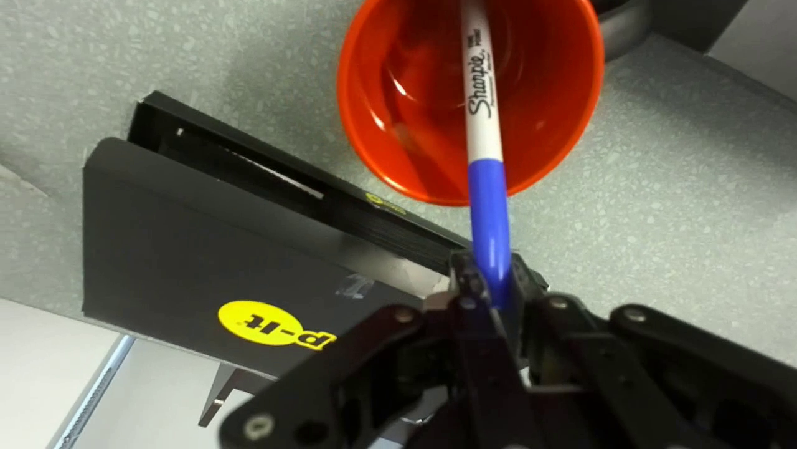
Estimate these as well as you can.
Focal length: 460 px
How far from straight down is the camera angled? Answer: 34 degrees.
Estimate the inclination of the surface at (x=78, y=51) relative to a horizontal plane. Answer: 0 degrees.
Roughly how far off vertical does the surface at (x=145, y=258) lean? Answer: 73 degrees.
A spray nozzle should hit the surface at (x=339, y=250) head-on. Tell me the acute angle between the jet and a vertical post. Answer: 27 degrees.
